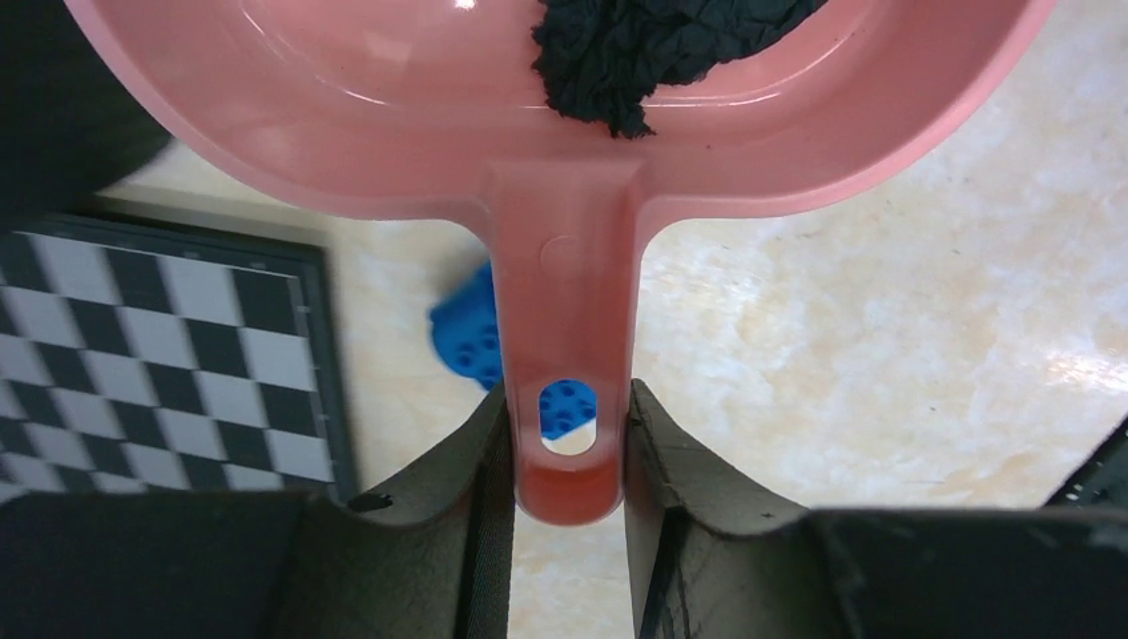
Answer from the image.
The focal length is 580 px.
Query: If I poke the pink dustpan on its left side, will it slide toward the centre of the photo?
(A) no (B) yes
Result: (B) yes
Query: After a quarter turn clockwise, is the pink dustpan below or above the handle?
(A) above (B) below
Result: (A) above
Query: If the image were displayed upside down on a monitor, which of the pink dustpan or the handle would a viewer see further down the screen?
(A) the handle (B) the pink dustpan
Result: (B) the pink dustpan
